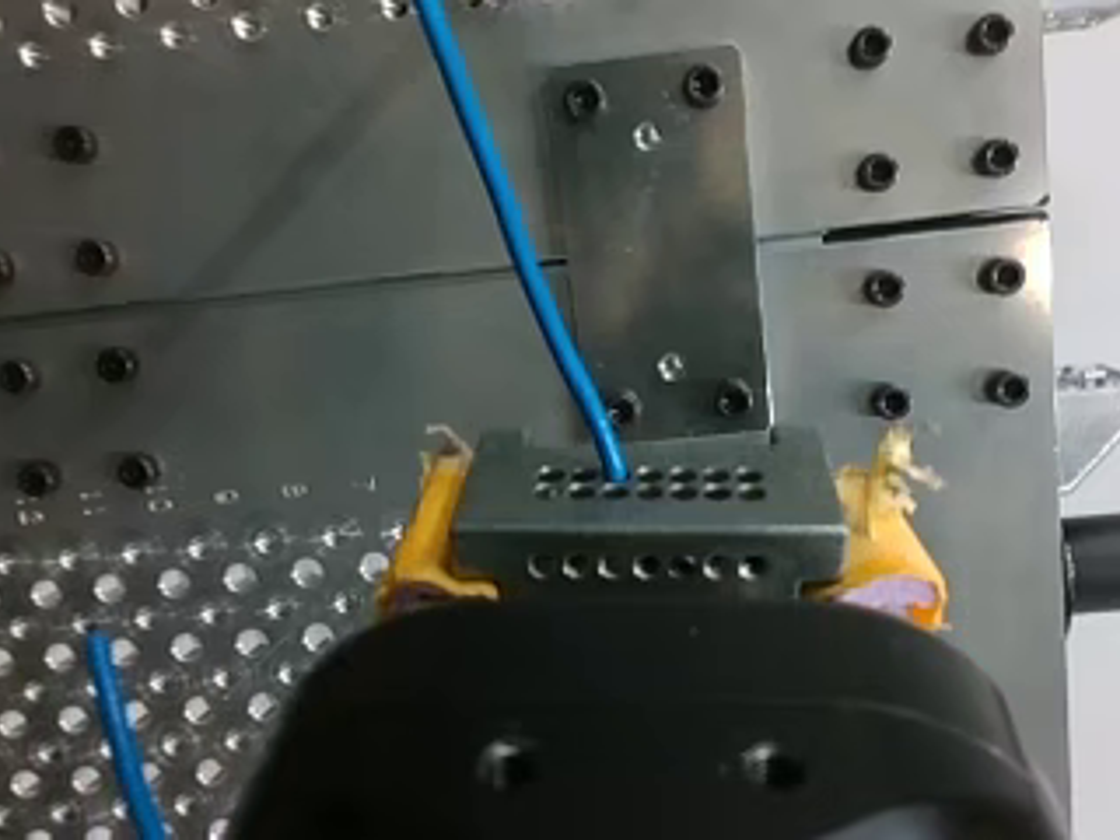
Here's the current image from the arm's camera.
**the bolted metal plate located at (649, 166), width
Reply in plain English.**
To fit around the bolted metal plate located at (649, 166), the fingers should spread 4.9 centimeters.

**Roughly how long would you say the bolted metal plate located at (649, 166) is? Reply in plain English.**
Lengthwise, the bolted metal plate located at (649, 166) comes in at around 9.8 centimeters.

